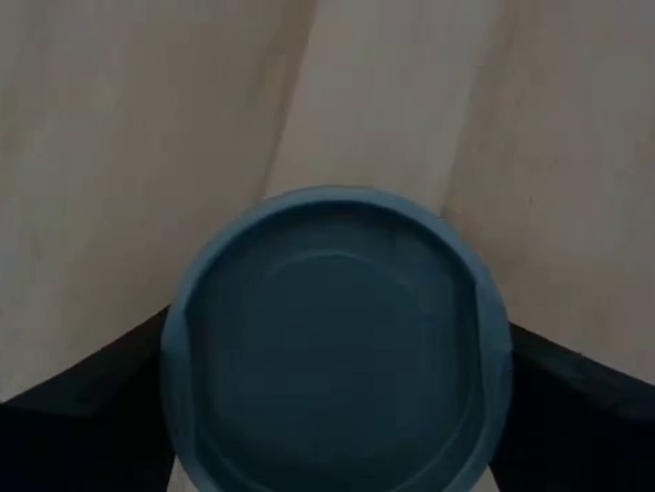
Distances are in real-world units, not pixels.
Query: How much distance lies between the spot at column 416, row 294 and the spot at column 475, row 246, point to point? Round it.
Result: around 4 cm
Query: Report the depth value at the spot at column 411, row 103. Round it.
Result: around 12 cm
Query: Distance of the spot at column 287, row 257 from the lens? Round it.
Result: around 8 cm
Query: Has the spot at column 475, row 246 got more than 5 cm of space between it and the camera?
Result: yes
